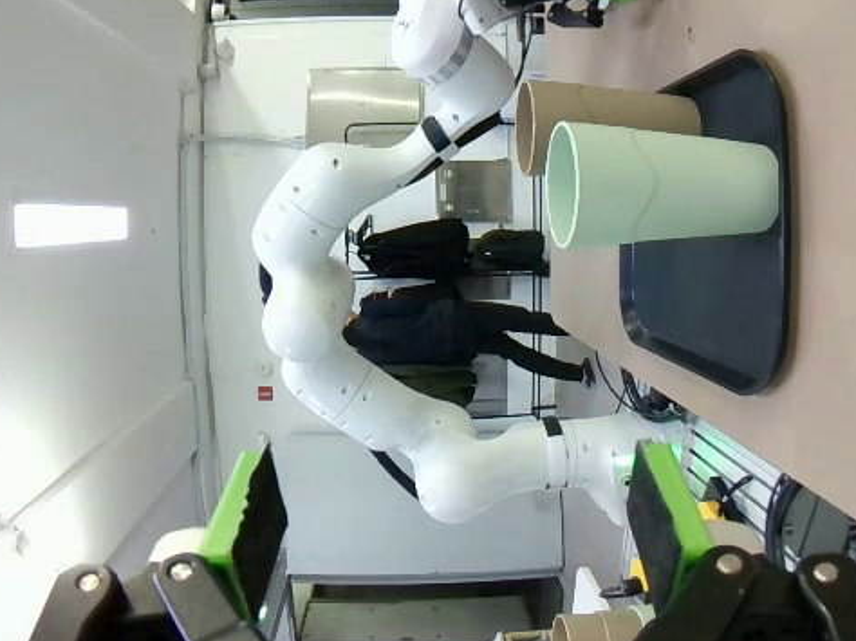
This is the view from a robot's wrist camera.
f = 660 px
Is more or less of the mint cup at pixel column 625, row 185 found on the photo's left half than on its right half? less
Ignoring the half of the frame that the part of the black tray at pixel column 701, row 300 is in, which half remains to look at, right or left? left
